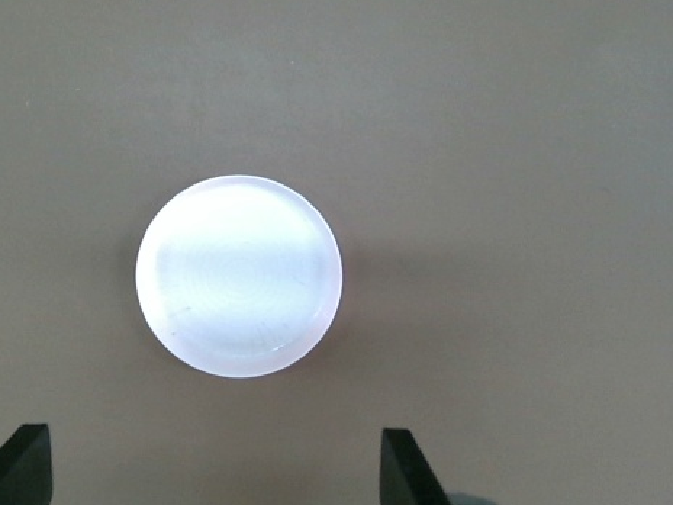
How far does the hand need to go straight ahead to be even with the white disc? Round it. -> 35 cm
